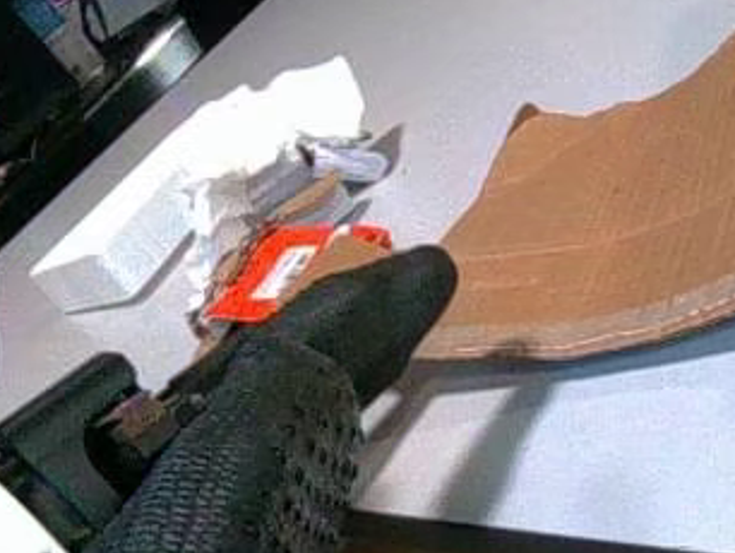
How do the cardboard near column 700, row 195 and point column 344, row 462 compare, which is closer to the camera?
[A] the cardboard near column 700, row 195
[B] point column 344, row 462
B
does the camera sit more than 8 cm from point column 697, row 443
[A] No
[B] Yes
B
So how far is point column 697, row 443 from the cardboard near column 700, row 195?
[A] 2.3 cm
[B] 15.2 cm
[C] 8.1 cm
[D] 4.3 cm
C
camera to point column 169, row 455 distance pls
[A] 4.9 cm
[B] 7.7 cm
B
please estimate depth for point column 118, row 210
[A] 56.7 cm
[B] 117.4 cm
A
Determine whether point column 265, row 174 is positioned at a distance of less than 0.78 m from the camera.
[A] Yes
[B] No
A
